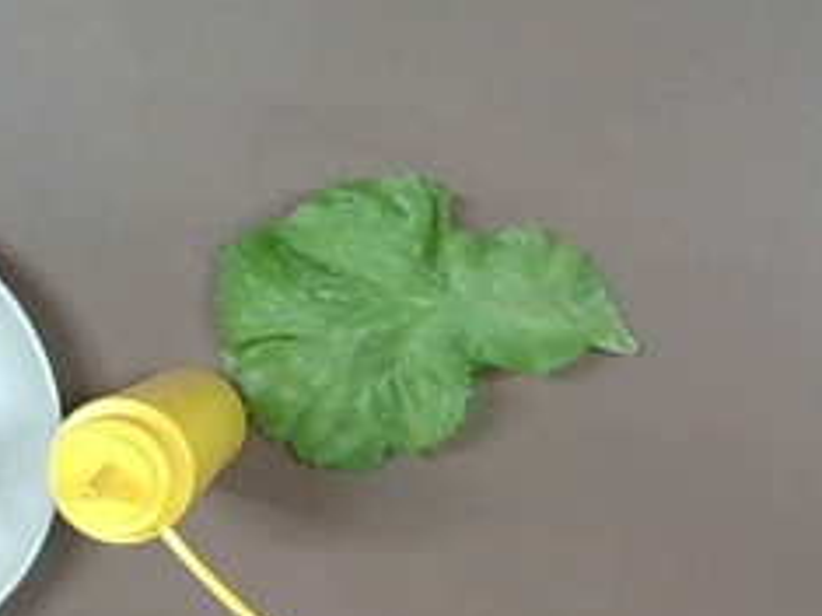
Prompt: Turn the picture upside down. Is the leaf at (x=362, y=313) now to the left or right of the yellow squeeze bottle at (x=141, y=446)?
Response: Left.

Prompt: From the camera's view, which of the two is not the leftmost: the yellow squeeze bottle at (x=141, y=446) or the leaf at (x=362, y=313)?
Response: The leaf.

